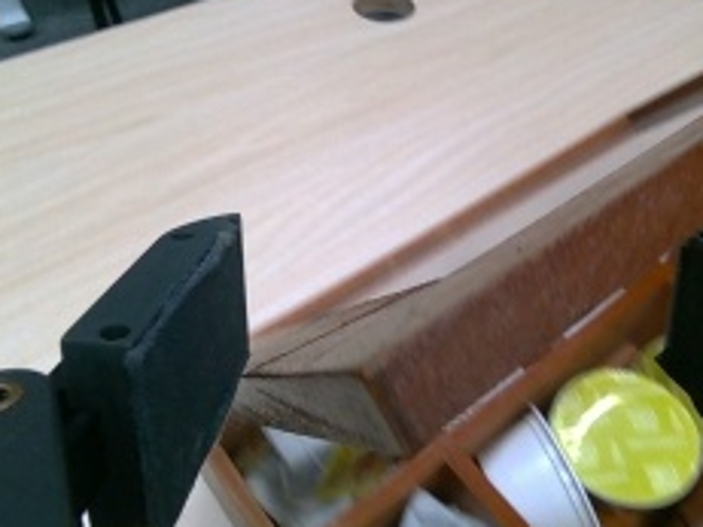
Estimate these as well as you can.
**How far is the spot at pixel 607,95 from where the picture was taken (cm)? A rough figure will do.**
44 centimeters

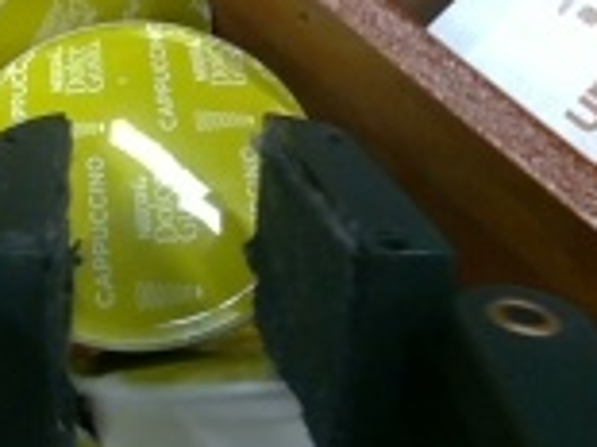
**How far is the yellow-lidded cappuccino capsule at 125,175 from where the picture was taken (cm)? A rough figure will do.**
11 centimeters

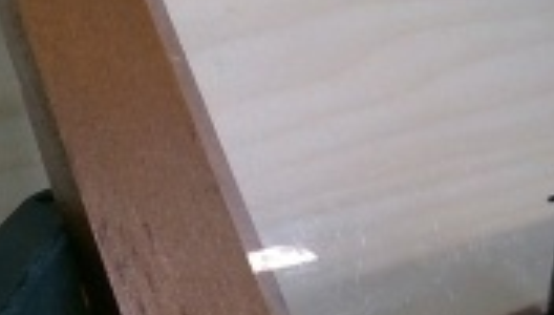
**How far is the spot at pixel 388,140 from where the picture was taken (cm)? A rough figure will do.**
16 centimeters

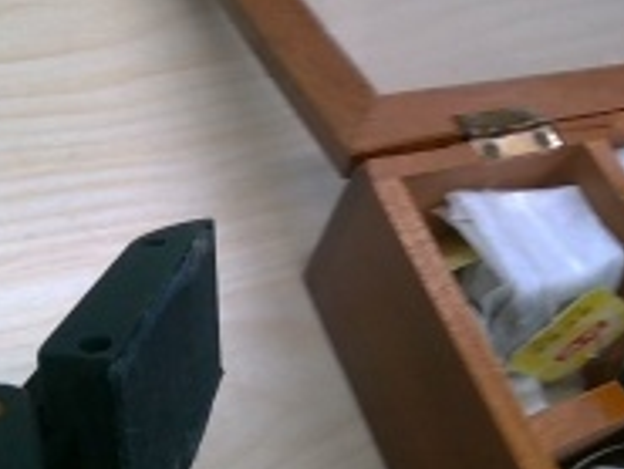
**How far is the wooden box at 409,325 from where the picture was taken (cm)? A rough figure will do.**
15 centimeters

